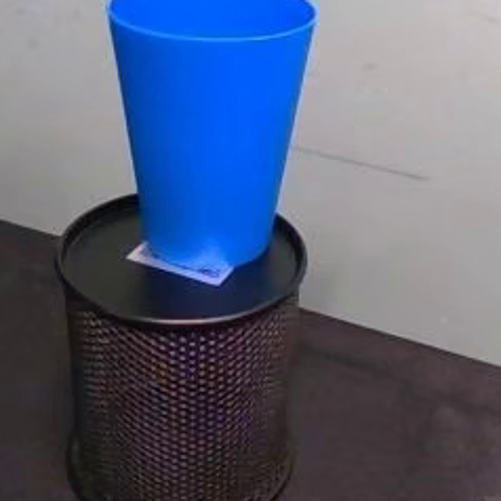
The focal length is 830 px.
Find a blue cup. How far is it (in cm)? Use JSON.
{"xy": [213, 51], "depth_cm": 22.3}
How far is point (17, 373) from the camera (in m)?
0.367
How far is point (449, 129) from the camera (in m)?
0.615
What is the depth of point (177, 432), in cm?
27.0
